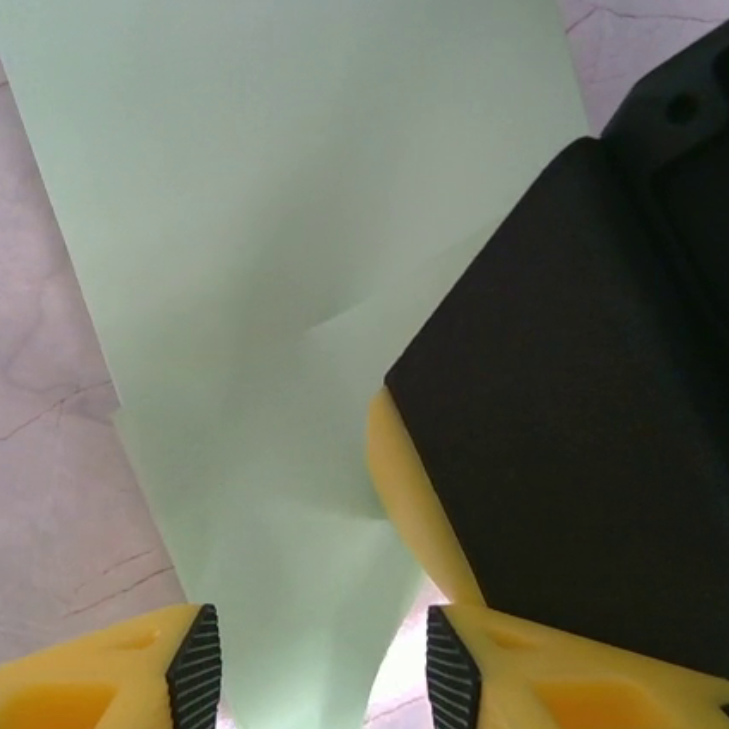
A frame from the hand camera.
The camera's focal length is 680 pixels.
<question>What is the forward (approach-axis) distance from the jaw tips to the paper at pixel <281, 157>?</question>
<answer>Approximately 2.6 in</answer>
<question>in my own camera frame should I move up or down so I'm pointing straight at the paper at pixel <281, 157></question>
<answer>Up</answer>
